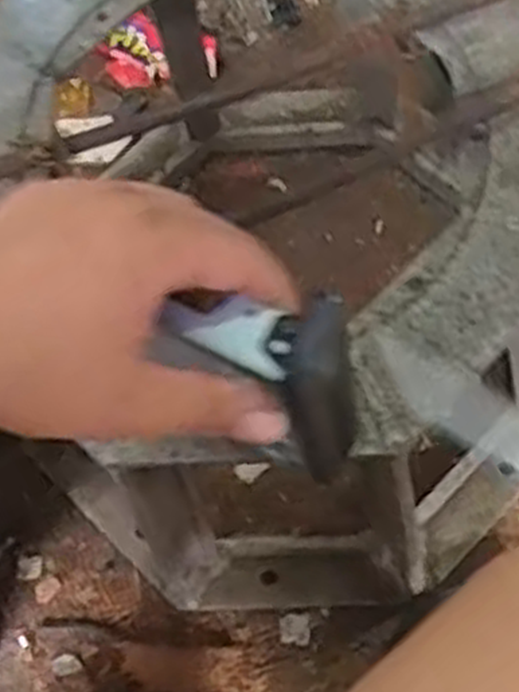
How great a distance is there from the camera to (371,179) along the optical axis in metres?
0.922

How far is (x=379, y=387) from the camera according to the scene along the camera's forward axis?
1.732ft

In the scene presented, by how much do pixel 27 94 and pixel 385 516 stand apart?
462 mm

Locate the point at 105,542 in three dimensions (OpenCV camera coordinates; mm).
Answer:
(-138, 177, 871)

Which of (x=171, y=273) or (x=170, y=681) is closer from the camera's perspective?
(x=171, y=273)

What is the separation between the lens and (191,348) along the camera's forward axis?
0.342 metres

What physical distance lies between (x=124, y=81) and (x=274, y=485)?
459 mm

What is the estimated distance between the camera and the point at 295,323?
0.338 metres

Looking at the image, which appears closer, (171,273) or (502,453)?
(171,273)

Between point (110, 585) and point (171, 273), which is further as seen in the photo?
point (110, 585)

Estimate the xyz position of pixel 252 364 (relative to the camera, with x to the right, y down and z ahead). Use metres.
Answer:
(-0.002, 0.007, 0.338)

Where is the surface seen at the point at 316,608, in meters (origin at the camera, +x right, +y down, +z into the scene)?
(0.050, 0.229, 0.833)

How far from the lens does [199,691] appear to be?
813 mm

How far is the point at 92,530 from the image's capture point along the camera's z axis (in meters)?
0.882

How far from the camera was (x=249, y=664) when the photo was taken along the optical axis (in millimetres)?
833

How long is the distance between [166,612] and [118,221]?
0.616m

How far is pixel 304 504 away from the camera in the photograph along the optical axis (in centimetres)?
86.8

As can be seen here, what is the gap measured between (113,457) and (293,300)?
0.226m

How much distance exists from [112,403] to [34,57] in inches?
15.30

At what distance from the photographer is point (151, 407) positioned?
305 mm
